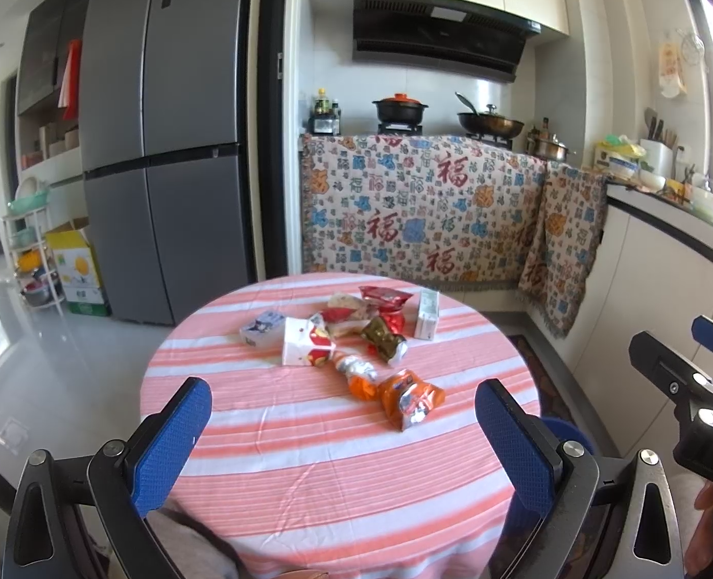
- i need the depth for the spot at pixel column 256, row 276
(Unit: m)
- 1.229 m, roughly.
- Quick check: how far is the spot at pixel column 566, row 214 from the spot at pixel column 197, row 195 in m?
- My estimate is 1.408 m.
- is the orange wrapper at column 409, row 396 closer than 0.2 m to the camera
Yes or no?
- no
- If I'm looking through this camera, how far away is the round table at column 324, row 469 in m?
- 0.336 m, roughly.
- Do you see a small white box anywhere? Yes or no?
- yes
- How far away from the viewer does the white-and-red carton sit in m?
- It's 0.481 m away.
